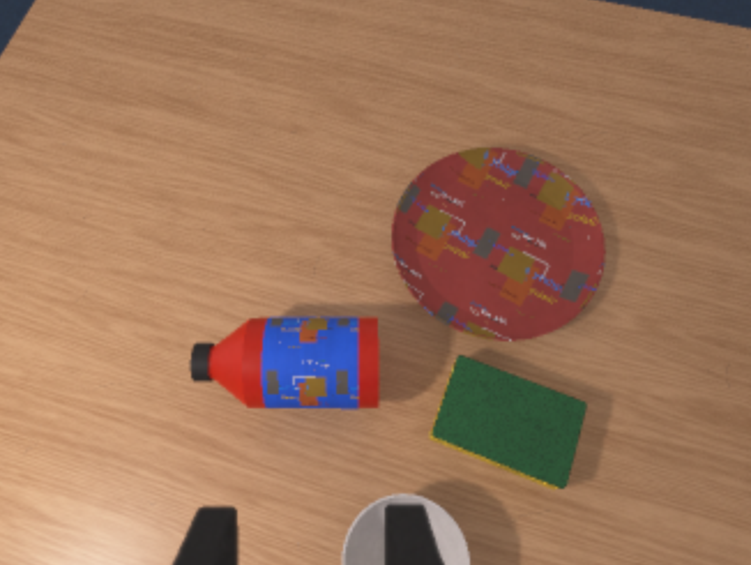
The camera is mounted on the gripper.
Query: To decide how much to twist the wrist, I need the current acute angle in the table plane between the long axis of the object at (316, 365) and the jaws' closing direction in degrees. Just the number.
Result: 1
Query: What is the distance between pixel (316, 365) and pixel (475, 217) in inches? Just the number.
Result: 8.3
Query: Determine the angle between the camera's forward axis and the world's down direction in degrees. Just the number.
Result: 20
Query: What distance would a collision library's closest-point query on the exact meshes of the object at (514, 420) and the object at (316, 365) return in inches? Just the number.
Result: 1.7
